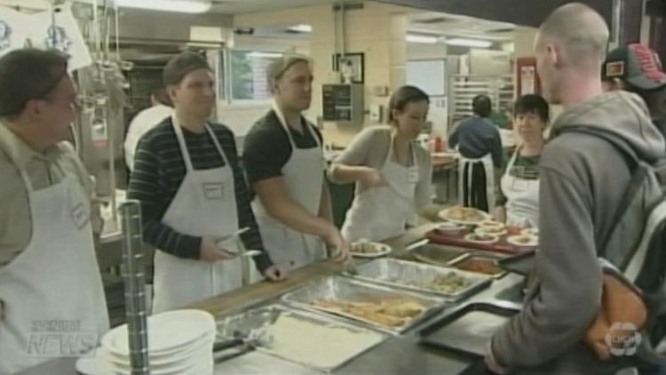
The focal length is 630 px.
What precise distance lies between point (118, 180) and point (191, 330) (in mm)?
3041

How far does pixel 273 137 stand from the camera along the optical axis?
2271 mm

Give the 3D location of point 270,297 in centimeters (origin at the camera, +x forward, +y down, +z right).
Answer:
(185, 32, -18)

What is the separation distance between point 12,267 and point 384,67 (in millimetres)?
5357

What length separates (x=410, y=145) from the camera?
3014mm

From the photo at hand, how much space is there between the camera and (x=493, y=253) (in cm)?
242

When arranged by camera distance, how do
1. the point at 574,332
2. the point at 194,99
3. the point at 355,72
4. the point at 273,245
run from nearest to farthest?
the point at 574,332
the point at 194,99
the point at 273,245
the point at 355,72

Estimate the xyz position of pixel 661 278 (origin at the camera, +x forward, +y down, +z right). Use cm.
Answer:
(134, 19, 70)

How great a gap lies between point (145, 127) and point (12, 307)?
2.48 m

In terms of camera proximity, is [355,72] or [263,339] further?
[355,72]

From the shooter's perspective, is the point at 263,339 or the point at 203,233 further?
the point at 203,233

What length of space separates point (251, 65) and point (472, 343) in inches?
233

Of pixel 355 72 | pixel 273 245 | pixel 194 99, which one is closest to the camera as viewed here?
pixel 194 99

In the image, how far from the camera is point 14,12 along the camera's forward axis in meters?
2.20

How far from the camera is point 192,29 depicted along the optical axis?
20.3 ft

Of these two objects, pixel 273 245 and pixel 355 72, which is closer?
pixel 273 245

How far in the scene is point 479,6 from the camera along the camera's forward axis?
1651 millimetres

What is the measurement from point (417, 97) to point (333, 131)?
417 cm

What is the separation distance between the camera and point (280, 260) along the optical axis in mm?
2465

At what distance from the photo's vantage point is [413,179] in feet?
9.82

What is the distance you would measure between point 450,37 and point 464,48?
6.63 feet

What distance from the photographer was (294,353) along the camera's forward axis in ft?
4.85

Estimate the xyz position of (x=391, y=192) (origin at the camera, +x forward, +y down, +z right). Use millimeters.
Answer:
(2949, 23, 272)
